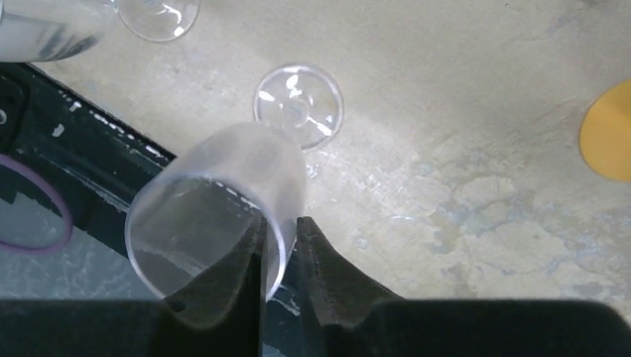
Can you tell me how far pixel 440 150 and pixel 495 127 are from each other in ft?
0.14

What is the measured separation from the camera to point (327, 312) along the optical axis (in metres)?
0.07

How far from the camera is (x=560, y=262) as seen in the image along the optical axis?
35.0cm

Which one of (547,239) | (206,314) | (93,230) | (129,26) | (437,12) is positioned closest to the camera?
(206,314)

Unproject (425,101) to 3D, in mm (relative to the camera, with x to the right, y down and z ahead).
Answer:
(78, -55, 317)

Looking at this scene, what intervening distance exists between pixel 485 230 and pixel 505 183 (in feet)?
0.13

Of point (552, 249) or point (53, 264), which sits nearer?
point (552, 249)

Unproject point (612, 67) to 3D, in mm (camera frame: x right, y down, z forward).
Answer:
(196, -73, 297)

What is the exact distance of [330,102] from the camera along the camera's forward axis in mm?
324

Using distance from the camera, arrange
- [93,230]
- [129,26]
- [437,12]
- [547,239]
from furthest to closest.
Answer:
[93,230] > [547,239] > [129,26] > [437,12]

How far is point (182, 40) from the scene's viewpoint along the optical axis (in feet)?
1.05

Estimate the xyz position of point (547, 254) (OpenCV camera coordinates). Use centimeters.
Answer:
(18.1, 6.0, 34.9)

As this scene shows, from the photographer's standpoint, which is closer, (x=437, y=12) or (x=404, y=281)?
(x=437, y=12)

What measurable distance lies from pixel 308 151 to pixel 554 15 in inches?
7.43

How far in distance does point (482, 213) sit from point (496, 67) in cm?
11.0

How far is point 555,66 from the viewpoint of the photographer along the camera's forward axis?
0.30 metres

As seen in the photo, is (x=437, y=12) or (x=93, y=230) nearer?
(x=437, y=12)

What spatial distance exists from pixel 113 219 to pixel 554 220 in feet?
1.20

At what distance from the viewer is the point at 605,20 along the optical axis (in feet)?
0.94

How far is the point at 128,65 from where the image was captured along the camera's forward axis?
1.084 ft

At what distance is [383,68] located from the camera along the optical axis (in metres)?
0.31

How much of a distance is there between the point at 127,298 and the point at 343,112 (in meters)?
0.28

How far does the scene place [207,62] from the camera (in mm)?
323
